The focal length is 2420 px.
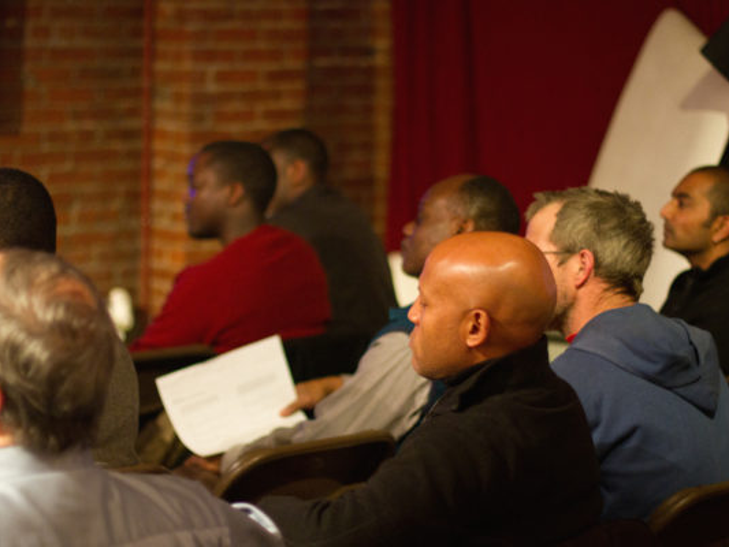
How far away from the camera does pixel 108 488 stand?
8.93 feet

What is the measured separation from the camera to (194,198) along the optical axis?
820 cm

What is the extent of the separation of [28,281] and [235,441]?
319cm

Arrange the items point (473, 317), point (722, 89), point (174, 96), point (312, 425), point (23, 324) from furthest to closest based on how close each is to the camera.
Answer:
point (174, 96), point (722, 89), point (312, 425), point (473, 317), point (23, 324)

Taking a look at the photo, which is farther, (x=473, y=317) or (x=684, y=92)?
(x=684, y=92)

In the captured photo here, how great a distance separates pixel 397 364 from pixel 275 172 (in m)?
2.97

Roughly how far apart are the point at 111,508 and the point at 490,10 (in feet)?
26.6

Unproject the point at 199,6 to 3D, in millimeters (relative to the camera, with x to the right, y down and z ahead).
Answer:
(-695, -1123, 10148)

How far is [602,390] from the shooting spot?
14.9 feet

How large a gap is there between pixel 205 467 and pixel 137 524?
3.46 m

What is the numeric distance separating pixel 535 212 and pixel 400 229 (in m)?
5.51

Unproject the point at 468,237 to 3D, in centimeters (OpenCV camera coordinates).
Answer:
(18, -6, 409)

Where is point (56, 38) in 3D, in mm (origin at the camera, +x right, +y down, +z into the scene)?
(-1285, -979, 10078)

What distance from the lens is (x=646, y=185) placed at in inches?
356

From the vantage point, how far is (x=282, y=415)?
5.96 meters

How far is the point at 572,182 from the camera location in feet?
33.6

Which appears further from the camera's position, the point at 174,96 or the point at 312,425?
the point at 174,96

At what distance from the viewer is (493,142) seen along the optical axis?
35.2ft

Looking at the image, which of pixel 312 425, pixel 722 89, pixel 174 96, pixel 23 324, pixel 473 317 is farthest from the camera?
pixel 174 96

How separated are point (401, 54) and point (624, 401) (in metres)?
6.77

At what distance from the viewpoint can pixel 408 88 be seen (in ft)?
36.7

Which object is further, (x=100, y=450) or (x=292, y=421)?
(x=292, y=421)

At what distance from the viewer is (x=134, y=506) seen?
2723 millimetres
